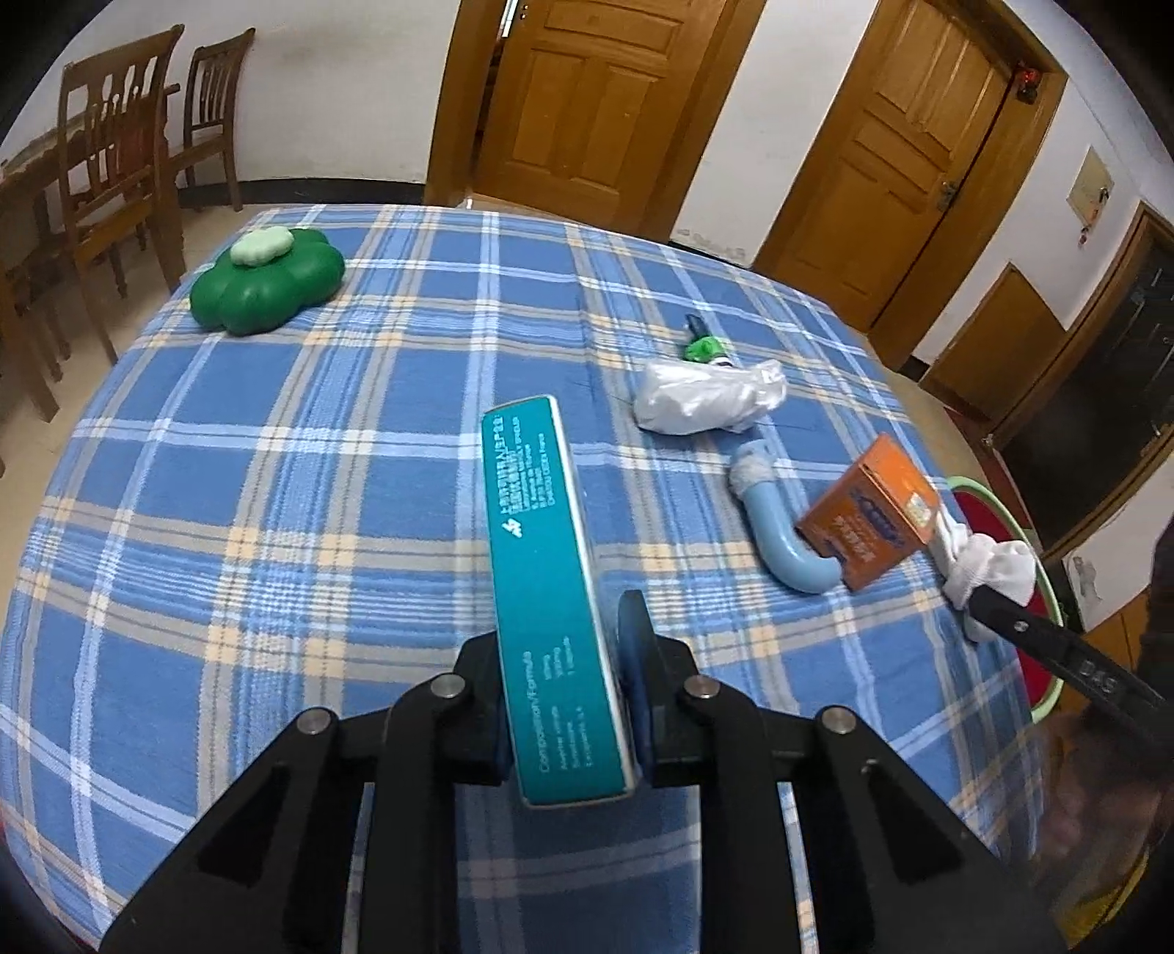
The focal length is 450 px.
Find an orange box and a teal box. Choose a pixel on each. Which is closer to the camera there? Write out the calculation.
Orange box: at (870, 514), depth ≈ 15.7 cm
Teal box: at (558, 588), depth ≈ 8.7 cm
Comparison: 8.7 < 15.7
Closer: teal box
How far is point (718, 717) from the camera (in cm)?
6.8
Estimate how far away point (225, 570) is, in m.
0.117
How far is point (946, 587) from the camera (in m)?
0.190
